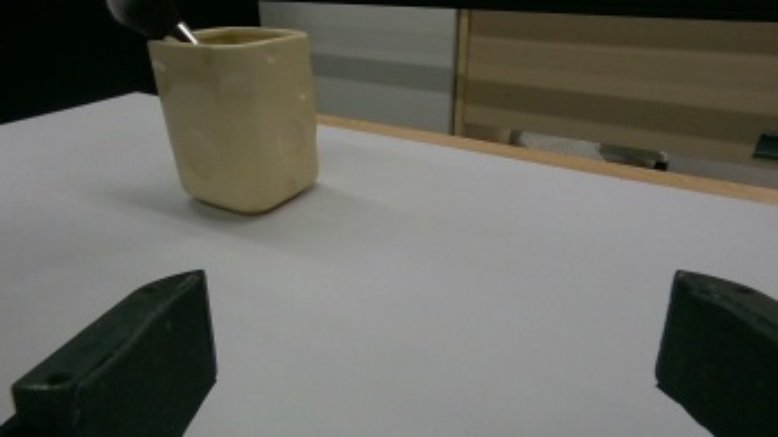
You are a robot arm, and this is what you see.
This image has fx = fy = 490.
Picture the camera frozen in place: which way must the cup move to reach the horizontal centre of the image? Right.
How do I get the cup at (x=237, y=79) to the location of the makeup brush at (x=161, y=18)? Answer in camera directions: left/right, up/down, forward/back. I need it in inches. Left: 2.1 inches, up: 1.8 inches, forward: 0.7 inches.
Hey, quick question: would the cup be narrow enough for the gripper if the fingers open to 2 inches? No.
